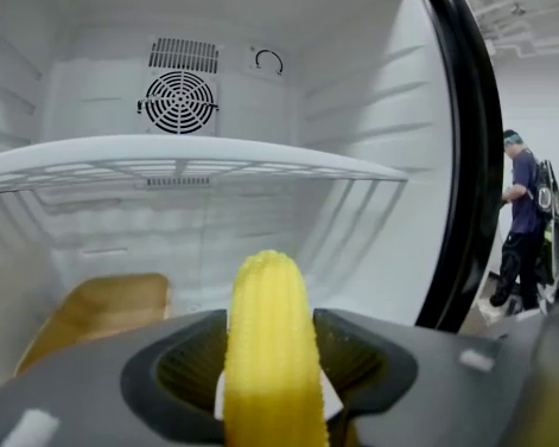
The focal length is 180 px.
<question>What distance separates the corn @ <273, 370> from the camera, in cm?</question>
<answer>8.7 cm.</answer>
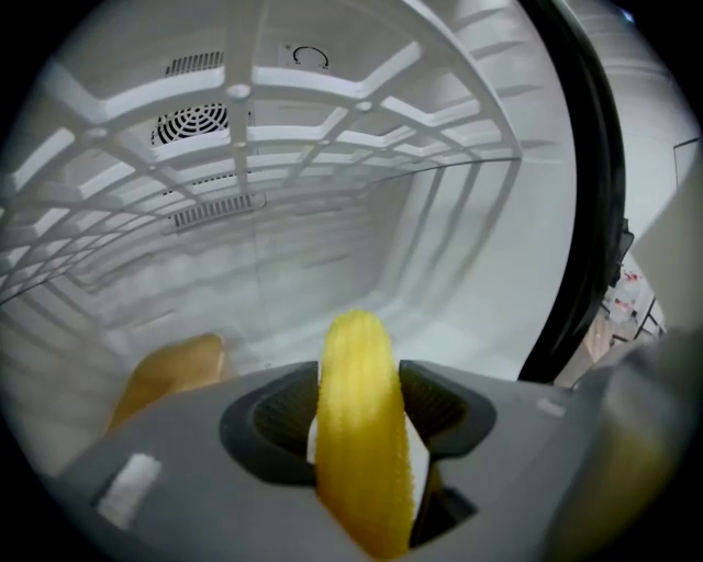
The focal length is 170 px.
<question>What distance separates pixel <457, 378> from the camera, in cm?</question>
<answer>7.2 cm.</answer>
